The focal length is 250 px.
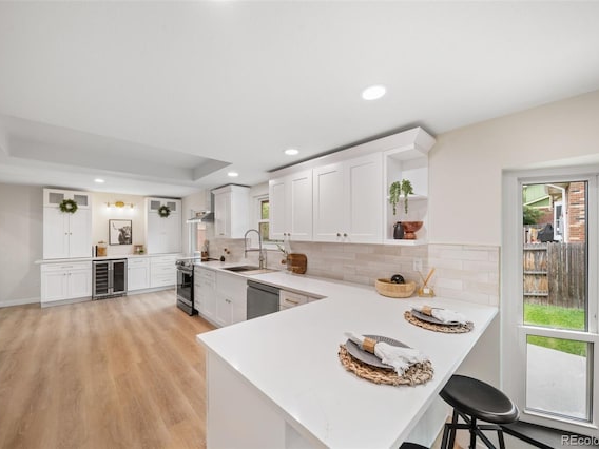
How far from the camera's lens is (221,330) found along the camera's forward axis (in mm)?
1397

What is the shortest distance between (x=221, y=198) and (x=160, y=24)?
3655 mm

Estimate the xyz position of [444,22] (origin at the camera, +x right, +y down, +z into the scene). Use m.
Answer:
(0.59, -0.83, 1.03)

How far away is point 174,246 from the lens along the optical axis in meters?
6.52

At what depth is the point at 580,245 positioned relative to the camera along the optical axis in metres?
1.75

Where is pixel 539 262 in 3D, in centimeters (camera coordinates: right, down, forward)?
(176, 28, 188)

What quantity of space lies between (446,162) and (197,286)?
158 inches

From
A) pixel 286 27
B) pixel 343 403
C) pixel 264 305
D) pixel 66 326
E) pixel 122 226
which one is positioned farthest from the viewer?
pixel 122 226

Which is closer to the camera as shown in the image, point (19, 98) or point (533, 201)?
point (19, 98)

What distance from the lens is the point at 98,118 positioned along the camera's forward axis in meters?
1.81

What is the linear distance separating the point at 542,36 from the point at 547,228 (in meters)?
1.35

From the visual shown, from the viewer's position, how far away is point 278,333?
1373 mm

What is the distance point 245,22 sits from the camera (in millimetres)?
1011

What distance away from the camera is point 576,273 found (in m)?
1.77

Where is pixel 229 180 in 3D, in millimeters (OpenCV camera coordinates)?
(-1205, -740, 4125)

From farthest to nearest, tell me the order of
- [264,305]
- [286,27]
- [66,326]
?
[66,326] > [264,305] > [286,27]

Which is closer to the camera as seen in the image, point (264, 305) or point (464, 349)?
point (464, 349)

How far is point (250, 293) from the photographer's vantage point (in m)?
2.98

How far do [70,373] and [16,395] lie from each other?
0.39 m

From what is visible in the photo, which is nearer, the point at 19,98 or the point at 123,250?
the point at 19,98

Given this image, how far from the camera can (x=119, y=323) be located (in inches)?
152

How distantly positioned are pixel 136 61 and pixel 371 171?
1856mm

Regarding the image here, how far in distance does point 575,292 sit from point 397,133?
1.69m
